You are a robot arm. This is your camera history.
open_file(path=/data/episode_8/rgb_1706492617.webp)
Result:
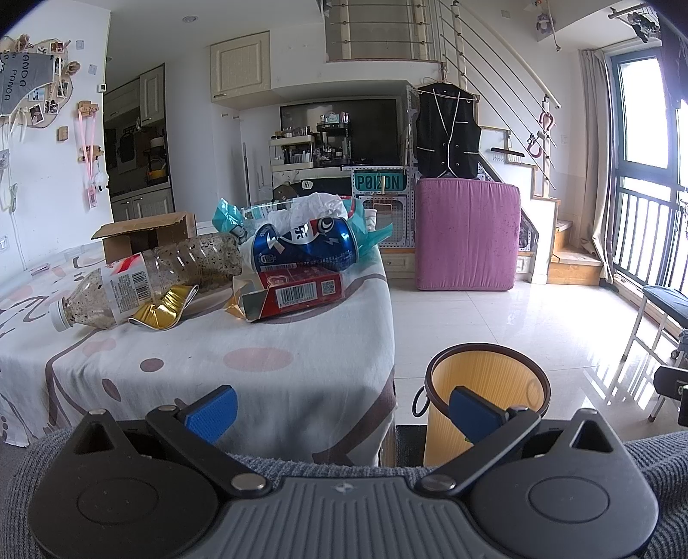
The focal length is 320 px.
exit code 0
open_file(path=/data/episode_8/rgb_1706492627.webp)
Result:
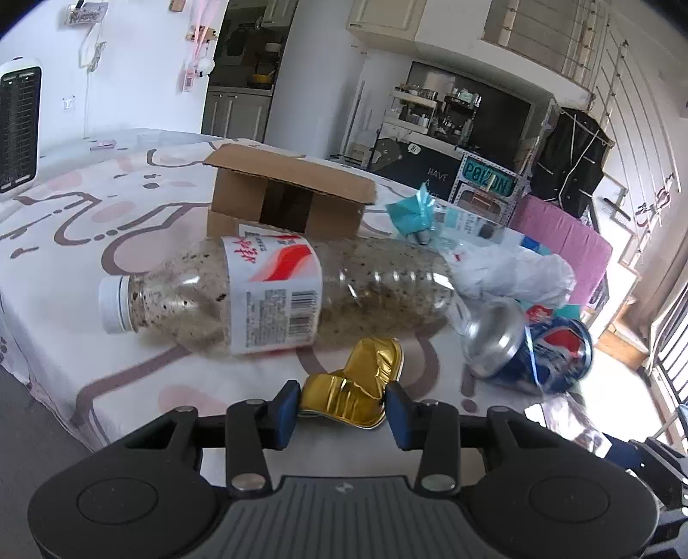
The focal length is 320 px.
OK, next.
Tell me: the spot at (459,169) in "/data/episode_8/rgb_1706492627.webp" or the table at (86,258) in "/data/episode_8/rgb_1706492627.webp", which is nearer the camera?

the table at (86,258) in "/data/episode_8/rgb_1706492627.webp"

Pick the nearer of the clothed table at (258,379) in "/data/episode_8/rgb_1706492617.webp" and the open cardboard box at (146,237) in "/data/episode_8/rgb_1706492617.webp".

the clothed table

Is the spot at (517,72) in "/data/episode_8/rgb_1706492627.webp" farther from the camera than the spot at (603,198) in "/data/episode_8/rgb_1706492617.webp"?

no

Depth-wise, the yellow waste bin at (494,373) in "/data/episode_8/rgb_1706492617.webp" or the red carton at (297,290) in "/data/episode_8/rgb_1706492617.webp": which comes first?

the red carton

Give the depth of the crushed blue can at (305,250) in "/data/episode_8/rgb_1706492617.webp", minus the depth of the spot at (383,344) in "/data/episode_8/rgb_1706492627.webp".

16 cm

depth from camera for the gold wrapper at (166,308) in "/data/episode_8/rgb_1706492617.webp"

26 cm

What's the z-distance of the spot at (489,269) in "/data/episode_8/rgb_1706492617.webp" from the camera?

208 cm

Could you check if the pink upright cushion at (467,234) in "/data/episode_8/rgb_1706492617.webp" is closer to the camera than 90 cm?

no

